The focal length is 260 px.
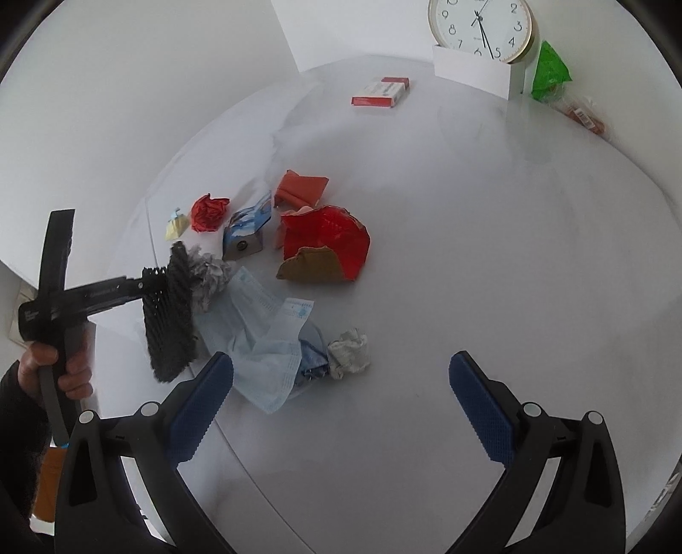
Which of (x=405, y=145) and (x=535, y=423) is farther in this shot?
(x=405, y=145)

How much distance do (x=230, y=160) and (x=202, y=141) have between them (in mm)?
225

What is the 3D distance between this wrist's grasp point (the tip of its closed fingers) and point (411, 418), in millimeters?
101

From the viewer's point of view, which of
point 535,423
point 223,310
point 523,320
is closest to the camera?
point 535,423

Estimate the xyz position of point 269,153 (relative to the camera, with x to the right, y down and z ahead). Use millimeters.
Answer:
(-125, -223, 403)

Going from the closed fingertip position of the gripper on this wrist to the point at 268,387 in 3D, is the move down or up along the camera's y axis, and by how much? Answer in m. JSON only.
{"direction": "down", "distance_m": 0.038}

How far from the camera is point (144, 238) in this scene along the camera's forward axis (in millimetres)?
405

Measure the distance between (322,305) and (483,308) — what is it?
5.76 inches

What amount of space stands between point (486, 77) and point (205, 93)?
0.997 meters

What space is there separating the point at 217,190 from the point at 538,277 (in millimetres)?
468

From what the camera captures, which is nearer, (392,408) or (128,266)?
(392,408)

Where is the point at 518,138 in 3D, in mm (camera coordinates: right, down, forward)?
(269, -219, 290)

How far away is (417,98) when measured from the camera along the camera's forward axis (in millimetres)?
393

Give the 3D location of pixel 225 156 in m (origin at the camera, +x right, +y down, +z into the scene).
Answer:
(-0.234, -0.253, 0.450)

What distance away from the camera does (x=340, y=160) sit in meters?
0.342

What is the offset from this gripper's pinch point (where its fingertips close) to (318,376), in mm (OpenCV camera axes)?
(-20, 37, 68)

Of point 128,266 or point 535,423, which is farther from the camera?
point 128,266

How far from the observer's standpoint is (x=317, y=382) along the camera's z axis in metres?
0.212

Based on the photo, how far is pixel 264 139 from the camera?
435 millimetres

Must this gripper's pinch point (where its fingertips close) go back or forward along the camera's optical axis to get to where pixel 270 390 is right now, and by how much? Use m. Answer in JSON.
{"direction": "forward", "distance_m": 0.040}

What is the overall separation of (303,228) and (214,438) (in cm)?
23.2

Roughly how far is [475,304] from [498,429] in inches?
6.29

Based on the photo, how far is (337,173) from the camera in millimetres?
329

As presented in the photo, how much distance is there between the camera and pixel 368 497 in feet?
0.513

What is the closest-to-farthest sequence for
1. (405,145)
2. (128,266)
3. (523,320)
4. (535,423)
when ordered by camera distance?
(535,423) → (523,320) → (405,145) → (128,266)

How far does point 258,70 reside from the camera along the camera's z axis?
822mm

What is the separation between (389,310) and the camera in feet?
0.743
